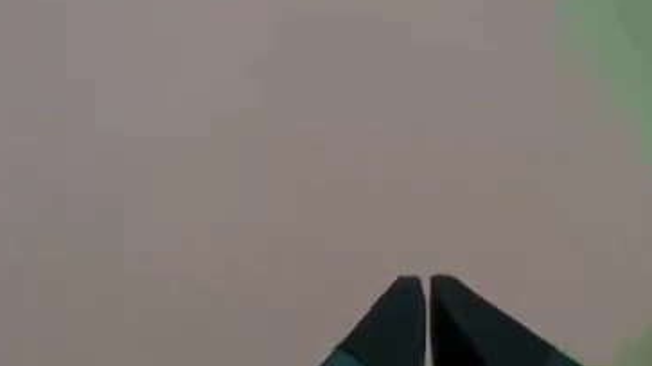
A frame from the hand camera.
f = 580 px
<question>Taking 370mm as the threshold, is the spot at pixel (139,47) beyond it from the camera?</question>
<answer>Nope</answer>
<question>What is the depth value of the spot at pixel (175,70), in millimeters?</question>
<answer>185mm</answer>
<question>How far does the camera sit from the spot at pixel (394,8), in millimeters?</question>
<answer>202mm</answer>
<question>Estimate depth: the spot at pixel (502,95). I need it in millimeters.</question>
<answer>195mm</answer>
<question>How far away from the viewer does the spot at pixel (422,124) sit, in millimeters?</question>
<answer>187mm</answer>
<question>The spot at pixel (11,104) is how far from the camera, in millimeters?</question>
<answer>175mm</answer>
<question>Checking: how far is the spot at pixel (83,331) from my camera right now, in millimeters?</question>
<answer>155mm</answer>
